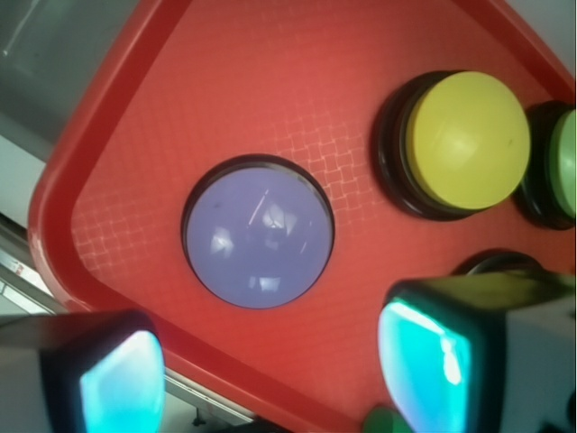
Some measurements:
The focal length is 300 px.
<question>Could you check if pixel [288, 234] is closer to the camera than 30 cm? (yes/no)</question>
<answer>Yes.</answer>
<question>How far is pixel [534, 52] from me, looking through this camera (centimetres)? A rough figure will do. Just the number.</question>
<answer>17</answer>
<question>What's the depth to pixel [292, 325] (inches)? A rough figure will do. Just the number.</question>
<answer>7</answer>
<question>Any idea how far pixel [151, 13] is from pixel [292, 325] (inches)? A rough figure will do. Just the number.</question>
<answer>8</answer>
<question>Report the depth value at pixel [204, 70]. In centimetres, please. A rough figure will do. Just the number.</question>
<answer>17</answer>
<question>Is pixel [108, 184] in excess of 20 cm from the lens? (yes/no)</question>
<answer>No.</answer>
